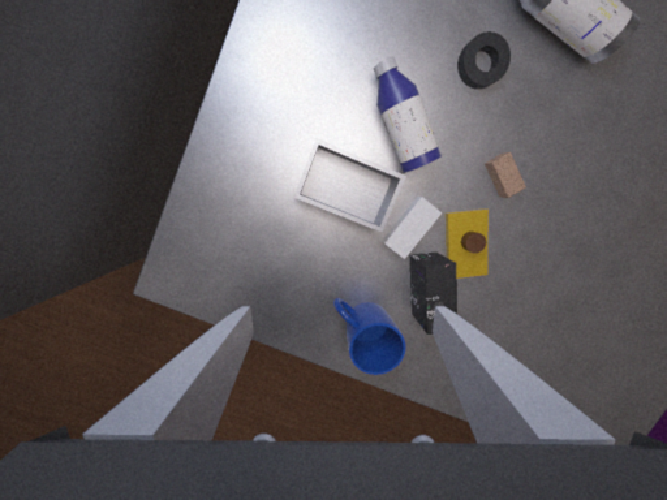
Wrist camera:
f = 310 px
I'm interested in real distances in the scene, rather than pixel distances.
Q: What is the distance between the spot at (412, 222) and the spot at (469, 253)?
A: 110 mm.
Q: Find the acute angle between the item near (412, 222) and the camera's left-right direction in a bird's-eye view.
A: 53°.
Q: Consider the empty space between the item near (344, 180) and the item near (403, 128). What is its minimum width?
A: 6 mm.
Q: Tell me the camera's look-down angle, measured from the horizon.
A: 77°.
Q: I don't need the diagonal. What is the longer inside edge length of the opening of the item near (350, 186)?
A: 118 mm.
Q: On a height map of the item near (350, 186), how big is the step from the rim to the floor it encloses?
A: 48 mm.
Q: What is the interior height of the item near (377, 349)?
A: 78 mm.
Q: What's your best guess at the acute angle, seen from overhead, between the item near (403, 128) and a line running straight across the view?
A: 65°.
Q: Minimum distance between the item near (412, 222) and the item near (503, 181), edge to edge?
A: 95 mm.
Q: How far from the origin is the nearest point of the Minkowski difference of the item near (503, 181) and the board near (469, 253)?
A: 28 mm.
